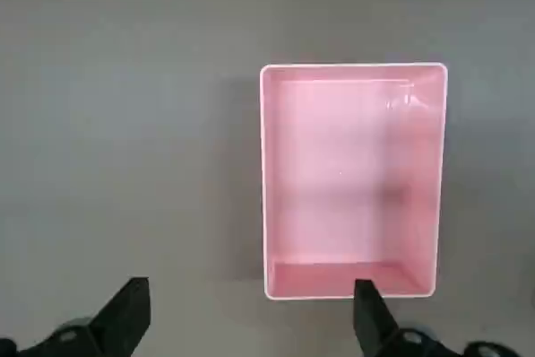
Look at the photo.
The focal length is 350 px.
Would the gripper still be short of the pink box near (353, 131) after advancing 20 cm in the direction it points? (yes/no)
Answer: yes
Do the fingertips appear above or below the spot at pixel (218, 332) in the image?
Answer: above
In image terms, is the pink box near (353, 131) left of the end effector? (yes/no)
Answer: no
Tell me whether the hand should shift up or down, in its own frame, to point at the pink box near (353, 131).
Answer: up
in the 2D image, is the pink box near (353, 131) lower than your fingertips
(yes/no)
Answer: no
